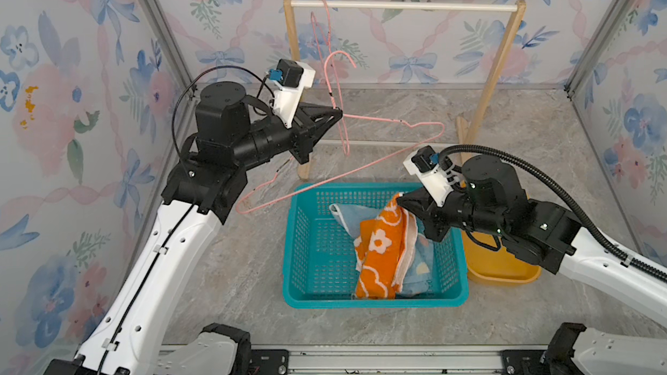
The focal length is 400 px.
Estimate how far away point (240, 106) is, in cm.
50.9
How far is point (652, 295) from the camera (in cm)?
45.2
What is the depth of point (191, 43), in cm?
115.0
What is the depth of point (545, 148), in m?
1.09
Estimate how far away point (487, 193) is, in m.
0.55
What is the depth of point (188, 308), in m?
0.83
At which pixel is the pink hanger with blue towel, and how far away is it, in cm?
(321, 40), 114.3 cm
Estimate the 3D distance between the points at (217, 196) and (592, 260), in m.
0.46
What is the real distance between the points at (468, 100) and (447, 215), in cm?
63.7
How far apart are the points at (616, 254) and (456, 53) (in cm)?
79.1
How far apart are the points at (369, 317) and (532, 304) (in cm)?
34.5
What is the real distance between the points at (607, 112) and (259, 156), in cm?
99.3
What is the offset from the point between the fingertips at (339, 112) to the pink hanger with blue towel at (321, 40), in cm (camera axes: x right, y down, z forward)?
-7.4, -22.4, 48.3
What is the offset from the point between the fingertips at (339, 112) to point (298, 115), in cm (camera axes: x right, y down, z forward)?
-5.7, 0.7, -7.1
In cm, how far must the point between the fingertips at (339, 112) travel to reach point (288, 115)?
11.0
